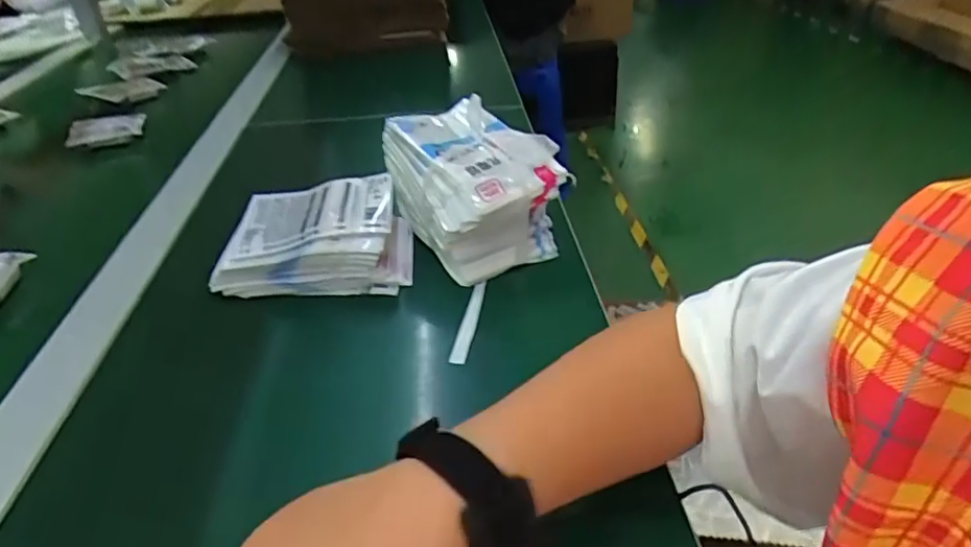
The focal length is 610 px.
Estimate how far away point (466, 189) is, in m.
0.524
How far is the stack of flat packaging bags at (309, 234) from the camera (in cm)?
57.7
